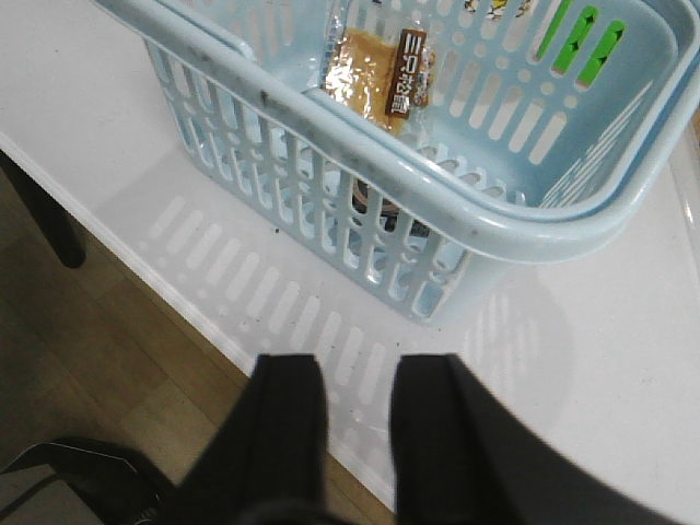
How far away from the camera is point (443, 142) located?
0.467 metres

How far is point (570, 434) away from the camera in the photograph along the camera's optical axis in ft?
1.186

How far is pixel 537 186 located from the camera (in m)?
0.435

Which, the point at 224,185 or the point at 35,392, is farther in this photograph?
the point at 35,392

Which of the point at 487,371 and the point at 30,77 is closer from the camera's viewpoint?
the point at 487,371

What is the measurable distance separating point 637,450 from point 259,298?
27.5cm

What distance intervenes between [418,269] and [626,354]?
0.193 meters

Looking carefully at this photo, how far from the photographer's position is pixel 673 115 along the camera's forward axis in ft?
0.828

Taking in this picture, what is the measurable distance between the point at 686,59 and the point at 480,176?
0.190m

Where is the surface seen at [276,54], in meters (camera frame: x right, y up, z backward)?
(-0.062, 0.171, -0.472)

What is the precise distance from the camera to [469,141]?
45.9 cm

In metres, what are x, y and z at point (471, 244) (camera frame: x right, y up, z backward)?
(0.051, 0.002, -0.219)

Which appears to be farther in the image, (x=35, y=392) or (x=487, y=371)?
(x=35, y=392)

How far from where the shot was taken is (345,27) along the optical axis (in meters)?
0.423

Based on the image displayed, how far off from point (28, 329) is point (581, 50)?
44.00 inches

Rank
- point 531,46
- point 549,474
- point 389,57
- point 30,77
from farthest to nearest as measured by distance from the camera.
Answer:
point 30,77 → point 389,57 → point 531,46 → point 549,474

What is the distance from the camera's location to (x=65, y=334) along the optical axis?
3.585 feet

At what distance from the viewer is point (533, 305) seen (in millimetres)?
405

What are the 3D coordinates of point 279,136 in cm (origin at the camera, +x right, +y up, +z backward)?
(-3.8, 6.4, -30.5)

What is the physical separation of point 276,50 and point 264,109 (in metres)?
0.253

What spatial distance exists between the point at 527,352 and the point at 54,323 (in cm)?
101.8

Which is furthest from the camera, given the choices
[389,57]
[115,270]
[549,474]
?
[115,270]

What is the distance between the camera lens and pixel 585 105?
37.4cm
